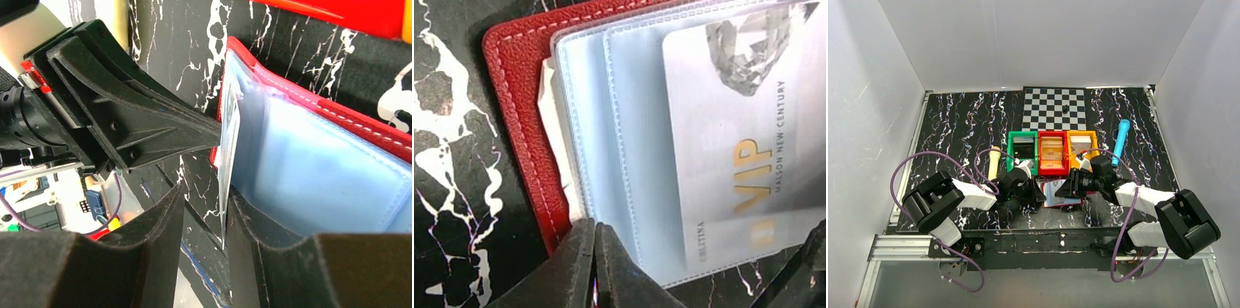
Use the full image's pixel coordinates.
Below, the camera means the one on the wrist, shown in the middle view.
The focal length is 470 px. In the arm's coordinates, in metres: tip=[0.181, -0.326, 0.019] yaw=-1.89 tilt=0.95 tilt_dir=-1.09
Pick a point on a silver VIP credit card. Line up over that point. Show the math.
Silver VIP credit card: at (759, 124)
Spot straight below the gripper: (580, 227)
Gap right in the picture ≈ 0.032 m
Gap up in the picture ≈ 0.036 m
Picture right, in the arm's axes = (cos(yaw), sin(yaw)) = (cos(-1.89), sin(-1.89)) = (-0.314, -0.949)
Picture up, in the arm's axes = (-sin(yaw), cos(yaw)) = (0.949, -0.314)
Move = gap right × picture right + gap up × picture up = 0.032 × (-0.314, -0.949) + 0.036 × (0.949, -0.314) = (0.024, -0.042) m
Target = tip + move = (0.181, -0.326) + (0.024, -0.042) = (0.205, -0.368) m
Distance to move = √(0.024² + (-0.042)²) = 0.048 m
Lined up already (within 0.02 m)? 0.048 ≥ 0.02, so no
